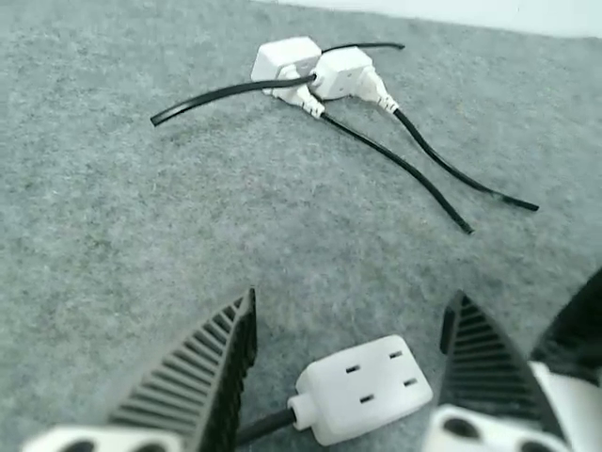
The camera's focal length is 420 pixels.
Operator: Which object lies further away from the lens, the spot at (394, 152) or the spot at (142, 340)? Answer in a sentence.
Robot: Checking the spot at (394, 152) against the spot at (142, 340), the farther from the camera turns out to be the spot at (394, 152).
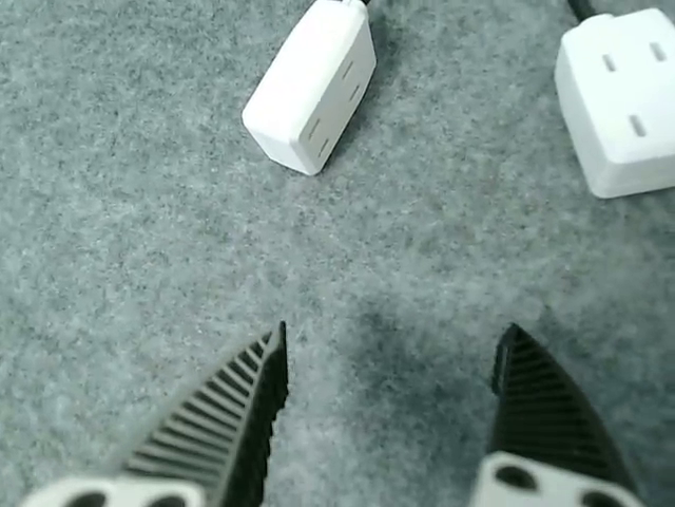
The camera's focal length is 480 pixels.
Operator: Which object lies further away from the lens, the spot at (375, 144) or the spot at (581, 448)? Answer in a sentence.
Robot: Checking the spot at (375, 144) against the spot at (581, 448), the farther from the camera turns out to be the spot at (375, 144).
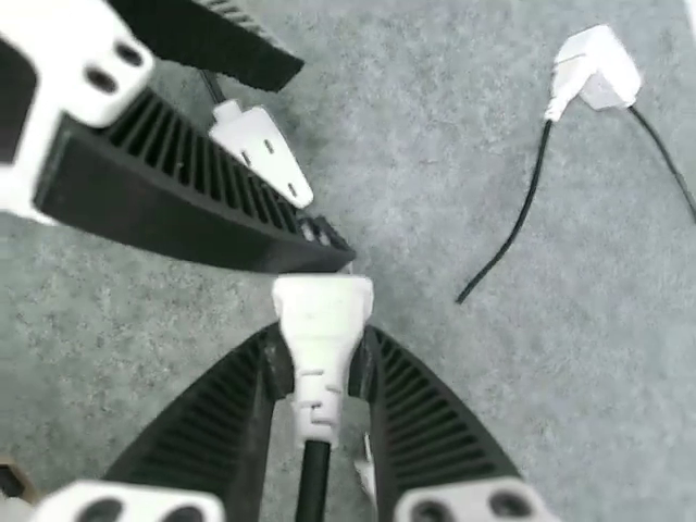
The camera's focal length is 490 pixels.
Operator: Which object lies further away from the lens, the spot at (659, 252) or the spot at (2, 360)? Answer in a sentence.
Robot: Checking the spot at (659, 252) against the spot at (2, 360), the farther from the camera turns out to be the spot at (659, 252).
